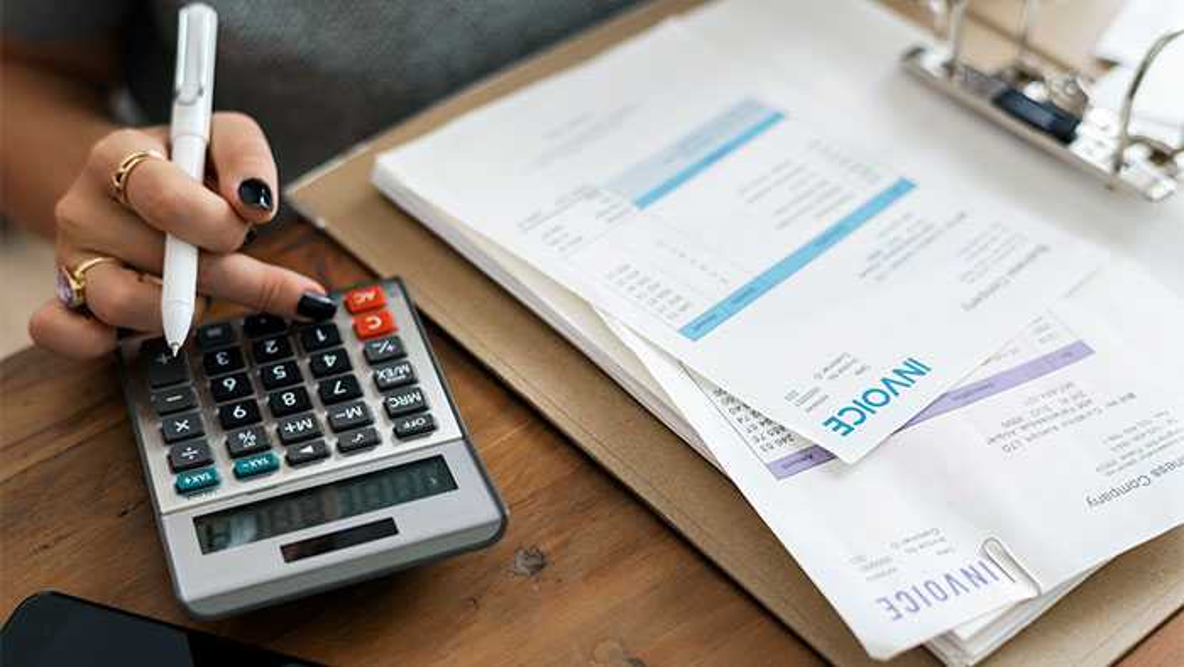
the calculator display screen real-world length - 8.0 centimetres.
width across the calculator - 10.6 centimetres.
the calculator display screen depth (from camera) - 62.0 centimetres.
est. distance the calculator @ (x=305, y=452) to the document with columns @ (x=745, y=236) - 17.9 centimetres.
